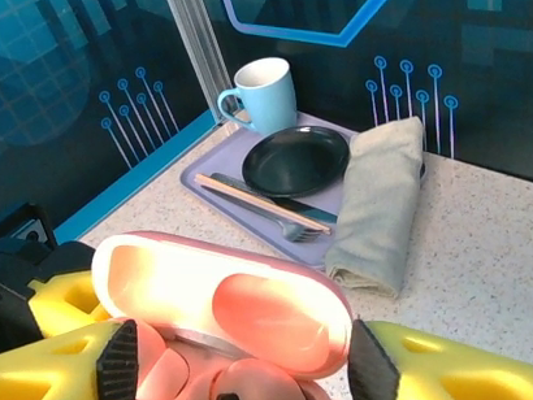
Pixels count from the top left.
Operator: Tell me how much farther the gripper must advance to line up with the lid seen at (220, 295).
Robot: around 14 mm
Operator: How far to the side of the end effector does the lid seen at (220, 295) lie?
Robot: 4 mm left
